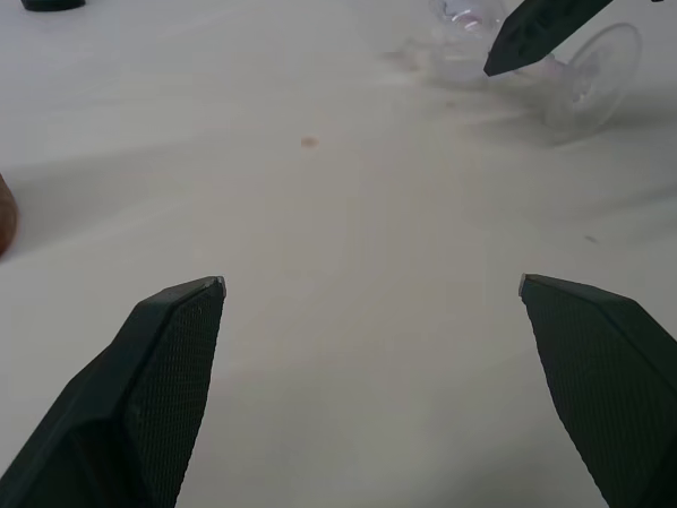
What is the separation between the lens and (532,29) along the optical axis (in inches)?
9.73

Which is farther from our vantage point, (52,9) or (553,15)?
(52,9)

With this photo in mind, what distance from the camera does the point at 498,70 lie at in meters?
0.279

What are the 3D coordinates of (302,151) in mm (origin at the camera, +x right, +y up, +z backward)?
(-21, 61, -263)

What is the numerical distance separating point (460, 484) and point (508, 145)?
0.218m

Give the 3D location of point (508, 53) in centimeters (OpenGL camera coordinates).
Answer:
(10.2, 12.1, -26.6)

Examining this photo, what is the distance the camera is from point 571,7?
9.06 inches

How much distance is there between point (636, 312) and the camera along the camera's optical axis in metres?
0.074

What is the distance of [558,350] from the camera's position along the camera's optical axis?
87 millimetres

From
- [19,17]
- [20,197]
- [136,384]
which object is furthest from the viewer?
[19,17]

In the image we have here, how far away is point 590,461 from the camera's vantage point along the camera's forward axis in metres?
0.076

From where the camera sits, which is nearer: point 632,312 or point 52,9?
point 632,312

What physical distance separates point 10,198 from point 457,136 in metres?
0.247

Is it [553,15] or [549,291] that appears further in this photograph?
[553,15]

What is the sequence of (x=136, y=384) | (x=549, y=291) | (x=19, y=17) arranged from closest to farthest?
(x=136, y=384), (x=549, y=291), (x=19, y=17)

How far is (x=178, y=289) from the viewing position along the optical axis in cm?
9.1

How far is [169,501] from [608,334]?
7.5cm

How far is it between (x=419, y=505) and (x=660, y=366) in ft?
0.209

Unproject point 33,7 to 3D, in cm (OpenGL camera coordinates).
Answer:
(-33.4, 27.1, -48.2)

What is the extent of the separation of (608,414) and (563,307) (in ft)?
0.071

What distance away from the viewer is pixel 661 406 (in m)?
0.061

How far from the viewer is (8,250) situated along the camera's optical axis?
0.200 meters

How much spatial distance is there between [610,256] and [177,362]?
193 millimetres
